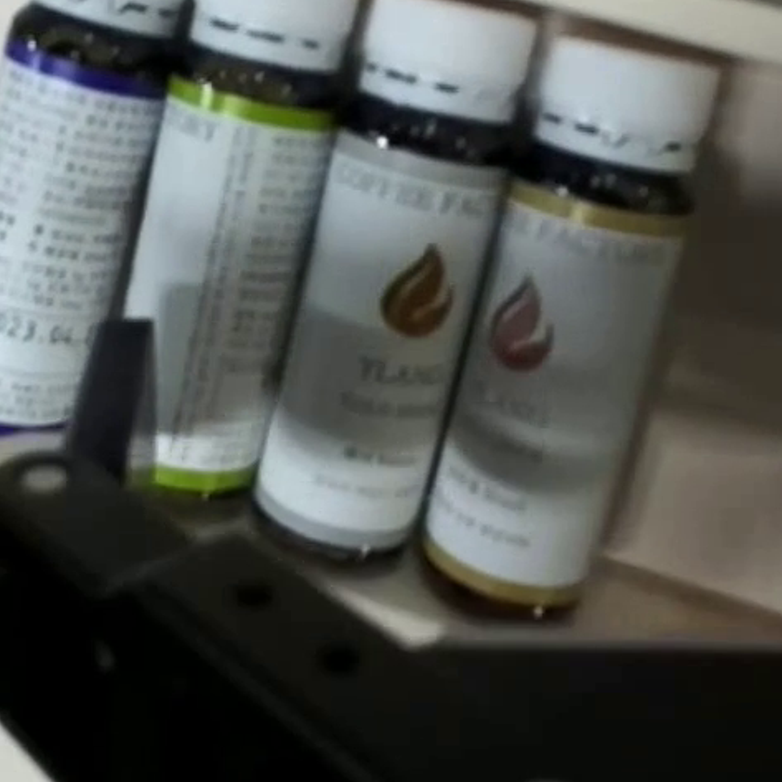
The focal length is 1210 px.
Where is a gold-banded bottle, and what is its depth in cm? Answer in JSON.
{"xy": [564, 361], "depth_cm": 16.6}
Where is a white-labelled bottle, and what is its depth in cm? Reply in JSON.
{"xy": [389, 329], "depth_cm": 16.8}
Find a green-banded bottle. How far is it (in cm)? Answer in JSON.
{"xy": [235, 265], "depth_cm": 17.0}
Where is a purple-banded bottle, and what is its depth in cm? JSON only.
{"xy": [53, 197], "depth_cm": 17.0}
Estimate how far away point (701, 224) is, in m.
0.18
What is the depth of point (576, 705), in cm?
8.9
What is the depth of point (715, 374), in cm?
18.3
